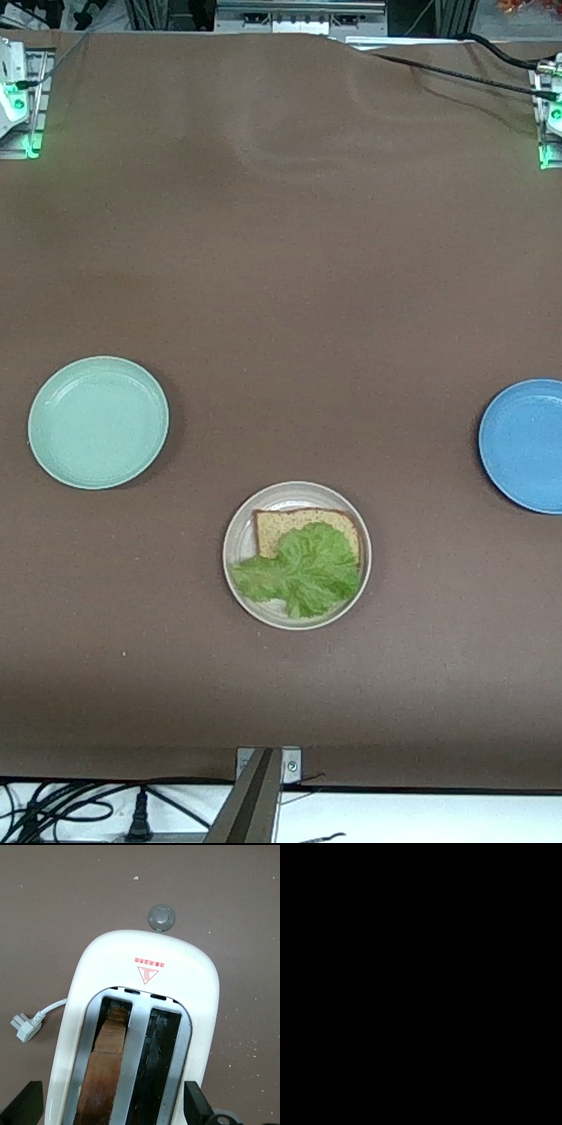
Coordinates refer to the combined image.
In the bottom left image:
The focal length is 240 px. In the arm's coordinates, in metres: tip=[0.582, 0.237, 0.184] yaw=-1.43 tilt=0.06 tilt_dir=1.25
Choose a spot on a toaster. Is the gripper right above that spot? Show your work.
Toaster: pixel (145, 956)
Spot straight below the gripper: (114, 1086)
Gap right in the picture ≈ 0.023 m
Gap up in the picture ≈ 0.092 m
Picture right, in the arm's axes = (cos(yaw), sin(yaw)) = (cos(-1.43), sin(-1.43)) = (0.140, -0.990)
Picture up, in the arm's axes = (-sin(yaw), cos(yaw)) = (0.990, 0.140)
Move = gap right × picture right + gap up × picture up = 0.023 × (0.140, -0.990) + 0.092 × (0.990, 0.140) = (0.094, -0.010) m
Target = tip + move = (0.582, 0.237) + (0.094, -0.010) = (0.676, 0.227) m
Distance to move = √(0.094² + (-0.010)²) = 0.095 m
Lined up (within 0.02 m)? 0.095 ≥ 0.02, so no
